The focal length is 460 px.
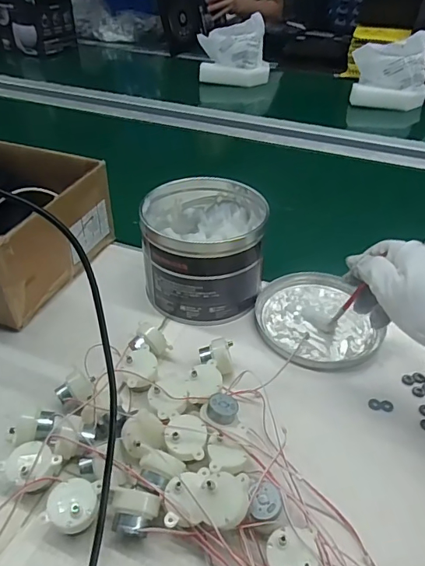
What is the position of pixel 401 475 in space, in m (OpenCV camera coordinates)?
(0.143, 0.146, 0.345)

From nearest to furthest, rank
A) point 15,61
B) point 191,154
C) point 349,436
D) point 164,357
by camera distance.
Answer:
point 349,436, point 164,357, point 15,61, point 191,154

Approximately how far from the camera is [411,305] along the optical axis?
0.33 m

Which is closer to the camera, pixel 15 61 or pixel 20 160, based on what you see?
pixel 20 160

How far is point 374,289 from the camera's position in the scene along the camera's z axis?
34.8 centimetres

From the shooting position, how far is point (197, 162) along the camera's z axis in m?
1.72

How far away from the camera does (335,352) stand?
0.44 metres

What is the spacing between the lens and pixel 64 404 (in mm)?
372

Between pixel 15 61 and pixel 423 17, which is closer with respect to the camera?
pixel 423 17

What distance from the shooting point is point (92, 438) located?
13.46 inches

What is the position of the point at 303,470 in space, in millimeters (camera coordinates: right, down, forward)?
(70, 143, 348)

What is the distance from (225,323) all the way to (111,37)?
126.3cm

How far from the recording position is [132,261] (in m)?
0.52

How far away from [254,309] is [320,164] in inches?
51.51

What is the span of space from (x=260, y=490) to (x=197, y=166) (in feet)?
5.05

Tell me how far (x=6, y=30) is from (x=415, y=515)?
1472 mm

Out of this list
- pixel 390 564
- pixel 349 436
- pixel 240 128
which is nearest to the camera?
pixel 390 564

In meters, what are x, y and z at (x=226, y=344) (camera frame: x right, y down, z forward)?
(0.012, 0.056, 0.413)

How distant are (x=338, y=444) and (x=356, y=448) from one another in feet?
0.05

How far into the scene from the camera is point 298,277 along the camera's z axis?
519mm

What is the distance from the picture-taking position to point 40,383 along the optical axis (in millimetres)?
409

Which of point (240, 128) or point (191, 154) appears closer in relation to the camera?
point (240, 128)

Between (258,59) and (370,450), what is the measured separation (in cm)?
98.9
